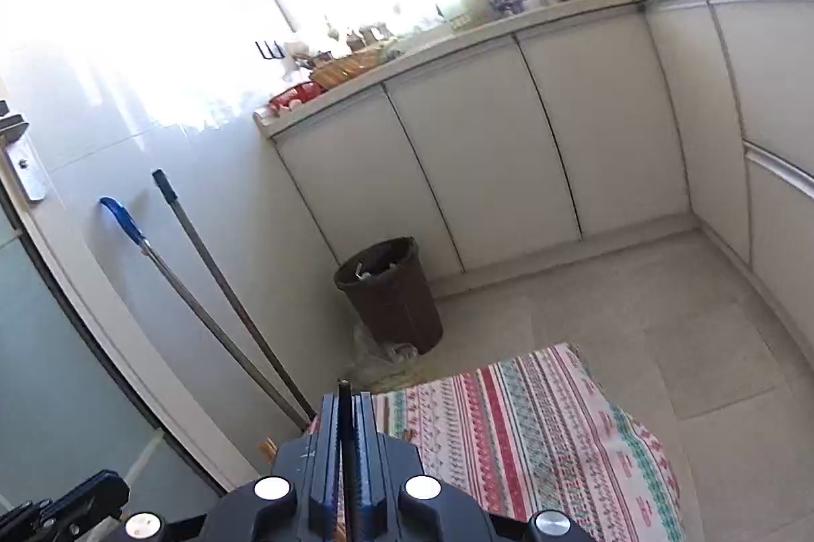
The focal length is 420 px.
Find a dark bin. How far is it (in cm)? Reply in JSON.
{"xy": [386, 284], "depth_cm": 109.9}
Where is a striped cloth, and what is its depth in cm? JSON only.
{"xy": [524, 433], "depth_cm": 49.4}
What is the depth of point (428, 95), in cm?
103.9
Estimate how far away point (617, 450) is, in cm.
40.0
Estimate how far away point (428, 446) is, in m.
0.562
